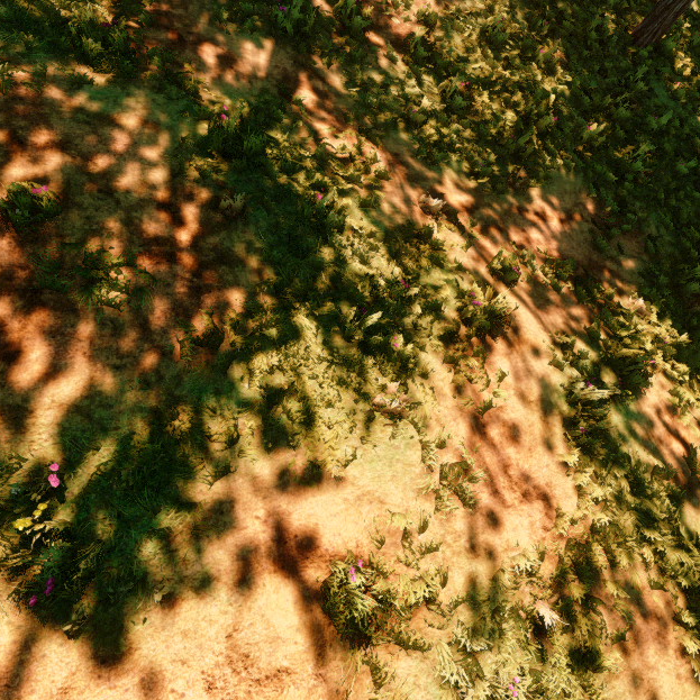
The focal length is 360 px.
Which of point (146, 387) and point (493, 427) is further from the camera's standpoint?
point (493, 427)

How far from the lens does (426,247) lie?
5.25m

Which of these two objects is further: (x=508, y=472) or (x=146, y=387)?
(x=508, y=472)

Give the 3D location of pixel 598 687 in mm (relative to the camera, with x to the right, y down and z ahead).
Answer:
(2395, 3253, 3463)

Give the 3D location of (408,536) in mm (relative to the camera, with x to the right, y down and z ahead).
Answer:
(572, 1825, 3510)

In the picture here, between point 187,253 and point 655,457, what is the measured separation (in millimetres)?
6540

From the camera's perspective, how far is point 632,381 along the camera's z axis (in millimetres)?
5157

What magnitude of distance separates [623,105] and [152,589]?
37.3 ft

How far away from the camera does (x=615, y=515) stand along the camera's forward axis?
166 inches

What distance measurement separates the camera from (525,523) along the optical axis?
393 centimetres

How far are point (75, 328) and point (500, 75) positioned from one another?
8833mm

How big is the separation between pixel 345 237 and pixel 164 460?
3396 millimetres

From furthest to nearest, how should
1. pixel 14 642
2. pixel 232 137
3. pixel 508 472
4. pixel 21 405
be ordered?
pixel 232 137 → pixel 508 472 → pixel 21 405 → pixel 14 642

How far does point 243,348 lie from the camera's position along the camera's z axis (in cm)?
381

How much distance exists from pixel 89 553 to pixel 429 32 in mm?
9956

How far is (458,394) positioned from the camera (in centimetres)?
436

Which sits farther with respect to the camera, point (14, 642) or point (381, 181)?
point (381, 181)

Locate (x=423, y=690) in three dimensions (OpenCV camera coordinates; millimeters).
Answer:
(626, 2917, 3072)

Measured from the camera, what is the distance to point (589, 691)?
11.4 feet

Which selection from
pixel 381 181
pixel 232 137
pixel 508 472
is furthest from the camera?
pixel 381 181

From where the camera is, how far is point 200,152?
15.2ft

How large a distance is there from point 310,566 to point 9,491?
2456 mm

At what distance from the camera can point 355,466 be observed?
3.66 metres
